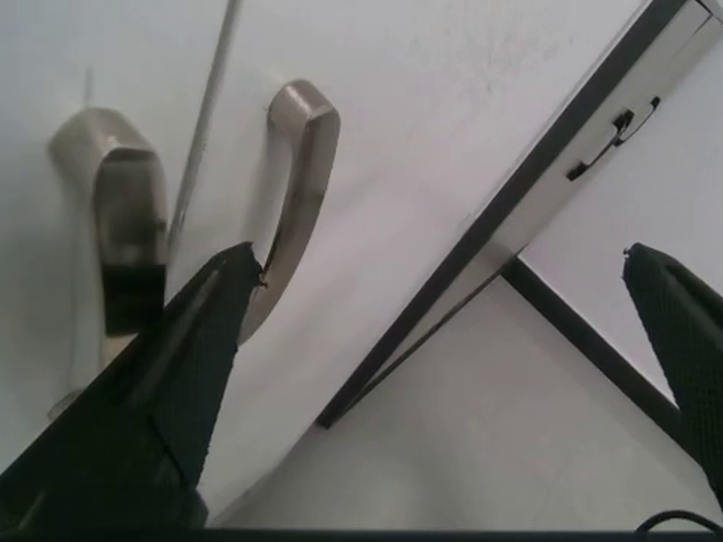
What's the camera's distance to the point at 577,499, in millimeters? 991 mm
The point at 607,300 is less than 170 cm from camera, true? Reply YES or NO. YES
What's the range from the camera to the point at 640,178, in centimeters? 117.4 cm
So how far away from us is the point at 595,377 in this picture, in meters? 1.389 m
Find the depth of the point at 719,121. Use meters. 1.046 m
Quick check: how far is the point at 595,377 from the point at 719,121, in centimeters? 74.6 cm
